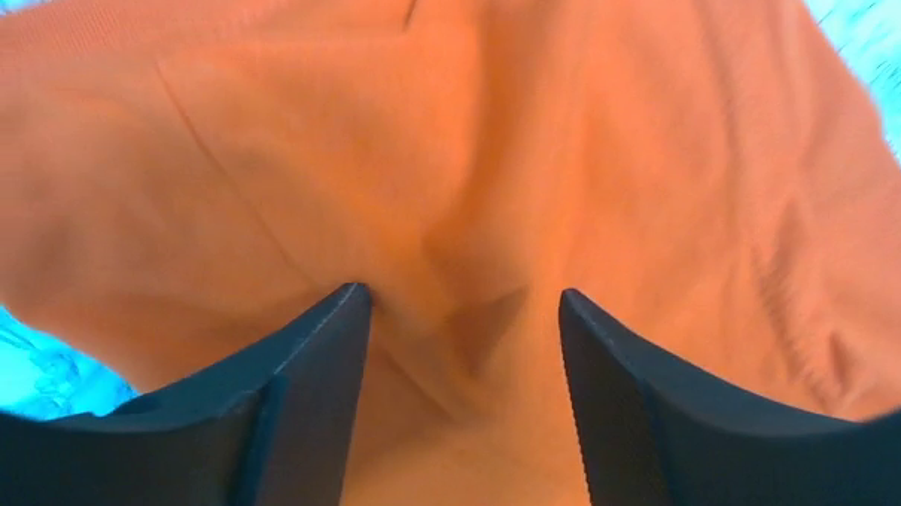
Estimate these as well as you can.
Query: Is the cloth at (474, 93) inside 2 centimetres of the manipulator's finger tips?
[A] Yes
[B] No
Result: B
